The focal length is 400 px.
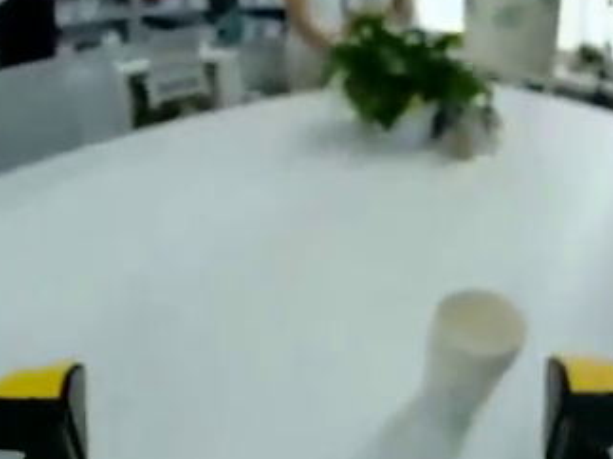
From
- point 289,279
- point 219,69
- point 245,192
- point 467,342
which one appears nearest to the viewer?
point 467,342

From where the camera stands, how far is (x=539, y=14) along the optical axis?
15.8 cm

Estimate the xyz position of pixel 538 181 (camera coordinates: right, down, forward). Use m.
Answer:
(0.492, -0.093, 0.754)

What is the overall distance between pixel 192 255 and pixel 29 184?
1.776 feet

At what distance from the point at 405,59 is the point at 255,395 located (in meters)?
0.692

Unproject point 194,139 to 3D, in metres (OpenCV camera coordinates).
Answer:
(-0.289, -0.230, 0.998)

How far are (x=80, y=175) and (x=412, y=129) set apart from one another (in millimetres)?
769

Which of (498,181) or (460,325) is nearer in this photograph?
(460,325)

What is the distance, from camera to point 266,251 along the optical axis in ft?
1.801

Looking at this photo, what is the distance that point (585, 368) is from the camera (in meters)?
0.091

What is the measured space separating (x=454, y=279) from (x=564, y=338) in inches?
6.36

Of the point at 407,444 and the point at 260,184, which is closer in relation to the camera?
the point at 407,444

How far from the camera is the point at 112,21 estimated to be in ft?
13.698

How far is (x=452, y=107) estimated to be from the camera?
832mm

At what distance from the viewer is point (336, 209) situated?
652 millimetres

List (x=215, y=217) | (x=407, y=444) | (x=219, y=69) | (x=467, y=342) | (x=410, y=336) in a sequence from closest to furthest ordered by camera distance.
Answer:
(x=467, y=342) → (x=407, y=444) → (x=410, y=336) → (x=215, y=217) → (x=219, y=69)

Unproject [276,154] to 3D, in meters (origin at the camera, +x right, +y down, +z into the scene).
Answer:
(-0.067, -0.165, 0.882)

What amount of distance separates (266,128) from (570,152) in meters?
0.849

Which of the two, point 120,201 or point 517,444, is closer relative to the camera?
point 517,444

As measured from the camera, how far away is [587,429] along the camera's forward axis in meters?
0.066

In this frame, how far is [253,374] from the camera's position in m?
0.362

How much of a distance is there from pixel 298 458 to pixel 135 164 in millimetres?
758

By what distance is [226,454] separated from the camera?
0.286m
